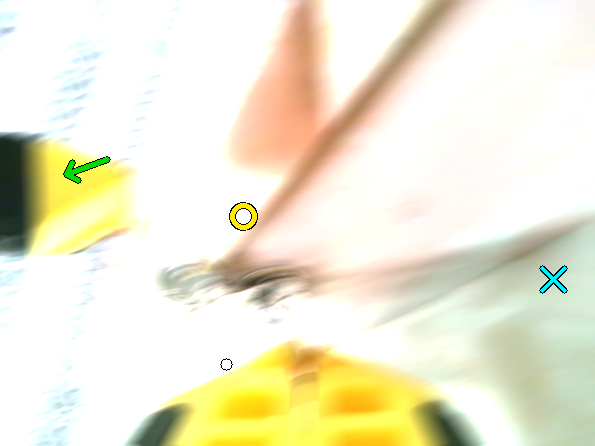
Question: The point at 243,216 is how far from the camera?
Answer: 7.1 cm

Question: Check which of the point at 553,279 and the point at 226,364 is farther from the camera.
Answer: the point at 226,364

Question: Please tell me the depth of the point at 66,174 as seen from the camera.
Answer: 16.9 cm

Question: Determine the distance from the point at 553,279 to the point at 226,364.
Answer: 12.6 cm

